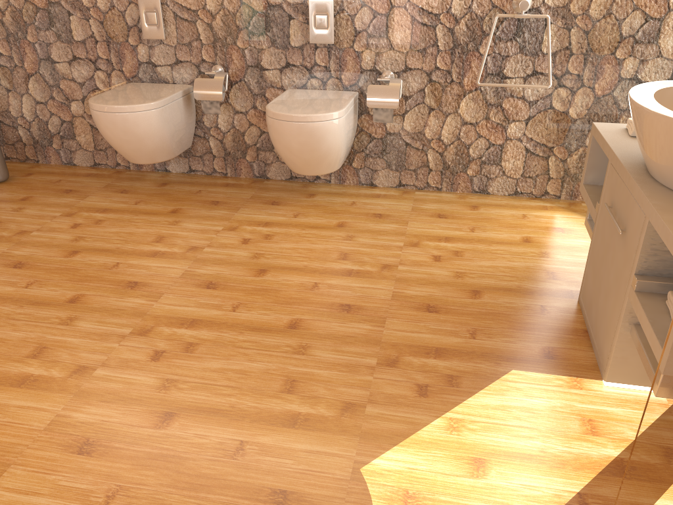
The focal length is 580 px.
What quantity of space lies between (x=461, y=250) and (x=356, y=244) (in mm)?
447

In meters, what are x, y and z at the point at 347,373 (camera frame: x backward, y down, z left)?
(-1.76, 0.37, -0.03)

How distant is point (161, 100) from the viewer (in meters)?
2.75

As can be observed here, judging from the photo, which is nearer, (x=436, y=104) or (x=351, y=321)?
(x=351, y=321)

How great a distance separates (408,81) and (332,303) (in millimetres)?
1303

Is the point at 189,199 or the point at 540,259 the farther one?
the point at 189,199

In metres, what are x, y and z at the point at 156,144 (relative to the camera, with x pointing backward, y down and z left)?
(-2.84, -0.53, 0.88)

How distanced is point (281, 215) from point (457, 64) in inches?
43.4

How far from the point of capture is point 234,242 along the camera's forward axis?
2.56 m

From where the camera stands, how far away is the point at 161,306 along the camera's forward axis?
2.10 metres

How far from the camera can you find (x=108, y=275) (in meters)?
2.30

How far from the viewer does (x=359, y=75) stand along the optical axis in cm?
287

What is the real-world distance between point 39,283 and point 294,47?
160cm

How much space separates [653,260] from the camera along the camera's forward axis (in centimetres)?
151

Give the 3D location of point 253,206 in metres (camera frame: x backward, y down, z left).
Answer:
(-2.92, -0.23, 0.42)

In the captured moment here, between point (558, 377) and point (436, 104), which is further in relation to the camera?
point (436, 104)

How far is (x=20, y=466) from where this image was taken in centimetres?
145

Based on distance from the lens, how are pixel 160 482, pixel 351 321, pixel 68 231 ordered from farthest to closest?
pixel 68 231, pixel 351 321, pixel 160 482

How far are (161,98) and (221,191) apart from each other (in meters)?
0.57

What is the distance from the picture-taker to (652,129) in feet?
4.86

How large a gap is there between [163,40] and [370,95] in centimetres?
113

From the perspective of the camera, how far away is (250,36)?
2895 millimetres

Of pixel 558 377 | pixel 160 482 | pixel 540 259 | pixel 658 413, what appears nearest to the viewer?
pixel 658 413
